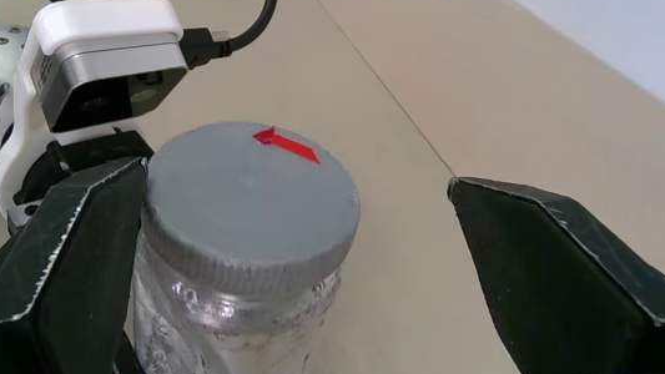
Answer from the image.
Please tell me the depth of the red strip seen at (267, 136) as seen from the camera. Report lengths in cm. ~12 cm
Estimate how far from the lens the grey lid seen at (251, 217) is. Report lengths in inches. ~4 in
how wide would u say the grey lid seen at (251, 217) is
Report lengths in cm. ~5 cm
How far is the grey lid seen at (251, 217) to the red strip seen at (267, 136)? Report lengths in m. ~0.03 m
